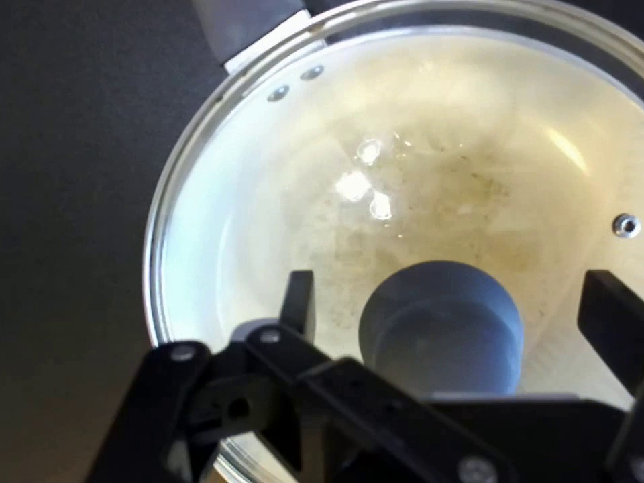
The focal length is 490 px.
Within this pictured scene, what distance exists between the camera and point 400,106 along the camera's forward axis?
0.264m

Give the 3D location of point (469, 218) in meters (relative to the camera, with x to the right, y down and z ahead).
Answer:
(0.084, -0.013, 0.275)

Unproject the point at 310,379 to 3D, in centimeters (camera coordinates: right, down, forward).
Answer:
(-0.2, 2.6, 9.3)

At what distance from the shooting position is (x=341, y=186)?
0.924 feet

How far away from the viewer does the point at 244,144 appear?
240mm

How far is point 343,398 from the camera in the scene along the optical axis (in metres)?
0.087

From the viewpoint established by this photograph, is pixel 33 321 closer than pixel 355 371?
No

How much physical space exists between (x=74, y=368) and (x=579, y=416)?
0.329 meters

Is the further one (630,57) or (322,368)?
(630,57)

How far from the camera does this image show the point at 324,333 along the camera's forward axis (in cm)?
30.1

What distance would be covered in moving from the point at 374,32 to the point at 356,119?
0.068 metres

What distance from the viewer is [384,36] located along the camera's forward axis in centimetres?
20.3

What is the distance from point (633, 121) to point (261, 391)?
19.0 centimetres

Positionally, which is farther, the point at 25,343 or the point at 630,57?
the point at 25,343

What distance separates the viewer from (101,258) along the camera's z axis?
31.7 centimetres

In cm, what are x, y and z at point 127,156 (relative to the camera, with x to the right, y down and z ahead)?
(-11.4, -5.0, 30.0)

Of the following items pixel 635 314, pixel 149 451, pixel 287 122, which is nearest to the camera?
pixel 149 451

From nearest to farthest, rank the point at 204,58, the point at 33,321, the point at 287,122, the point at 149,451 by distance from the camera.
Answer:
the point at 149,451, the point at 287,122, the point at 204,58, the point at 33,321

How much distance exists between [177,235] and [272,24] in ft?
0.348

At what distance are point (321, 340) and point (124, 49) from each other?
20.3cm

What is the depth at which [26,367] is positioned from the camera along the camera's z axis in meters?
0.340

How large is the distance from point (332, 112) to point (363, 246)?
0.078m

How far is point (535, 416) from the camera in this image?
8.9 cm
